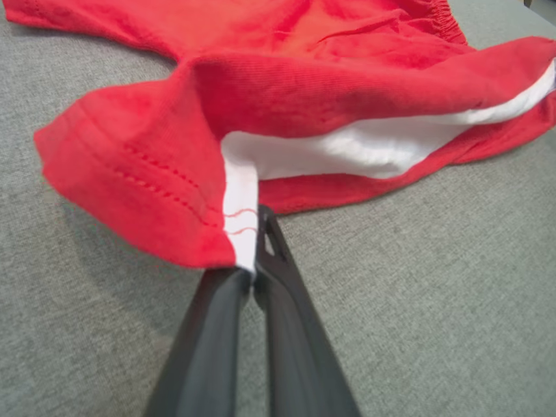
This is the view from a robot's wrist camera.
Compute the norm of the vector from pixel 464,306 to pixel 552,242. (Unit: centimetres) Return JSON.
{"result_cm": 8.7}

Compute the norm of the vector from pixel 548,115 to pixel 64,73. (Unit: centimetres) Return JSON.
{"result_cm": 28.1}

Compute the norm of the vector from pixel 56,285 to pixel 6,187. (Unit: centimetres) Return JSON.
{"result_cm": 4.4}

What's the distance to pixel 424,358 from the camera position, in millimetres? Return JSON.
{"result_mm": 130}

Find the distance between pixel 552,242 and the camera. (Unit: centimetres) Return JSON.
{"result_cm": 18.9}

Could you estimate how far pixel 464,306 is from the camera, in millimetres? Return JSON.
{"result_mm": 148}

